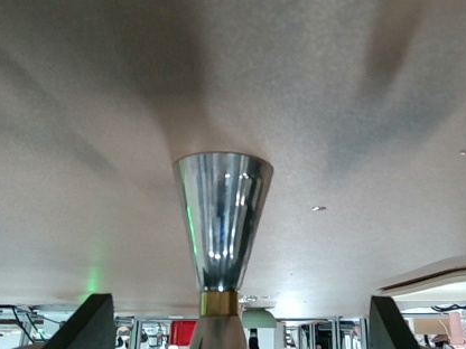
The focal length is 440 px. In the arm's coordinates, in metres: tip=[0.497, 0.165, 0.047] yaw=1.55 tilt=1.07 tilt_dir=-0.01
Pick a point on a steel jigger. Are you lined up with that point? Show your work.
Steel jigger: pixel (222, 220)
Where the gripper would land if lowered straight down: (241, 283)
Offset right in the image ≈ -0.005 m
Offset up in the image ≈ 0.018 m
Image right, in the arm's axes = (cos(yaw), sin(yaw)) = (cos(1.55), sin(1.55)) = (0.021, 1.000)
Image up, in the arm's axes = (-sin(yaw), cos(yaw)) = (-1.000, 0.021)
Move = offset right × image right + offset up × image up = -0.005 × (0.021, 1.000) + 0.018 × (-1.000, 0.021) = (-0.018, -0.005) m
New position = tip + move = (0.497, 0.165) + (-0.018, -0.005) = (0.479, 0.160) m
Distance to move = √((-0.018)² + (-0.005)²) = 0.019 m
Lined up (within 0.02 m)? 0.019 < 0.02, so yes
